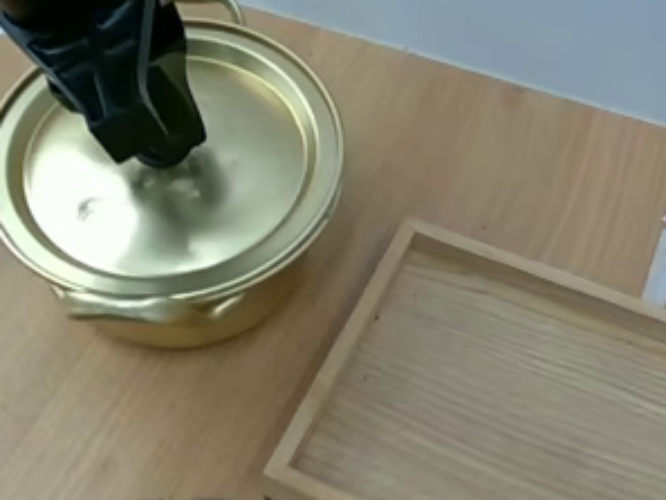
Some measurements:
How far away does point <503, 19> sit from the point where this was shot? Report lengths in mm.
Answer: Approximately 527 mm
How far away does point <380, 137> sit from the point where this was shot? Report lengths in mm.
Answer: Approximately 526 mm
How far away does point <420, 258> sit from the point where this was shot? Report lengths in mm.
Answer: Approximately 457 mm
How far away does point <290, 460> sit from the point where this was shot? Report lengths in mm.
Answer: Approximately 372 mm
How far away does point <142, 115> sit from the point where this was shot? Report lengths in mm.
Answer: Approximately 302 mm
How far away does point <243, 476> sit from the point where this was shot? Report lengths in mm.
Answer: Approximately 391 mm
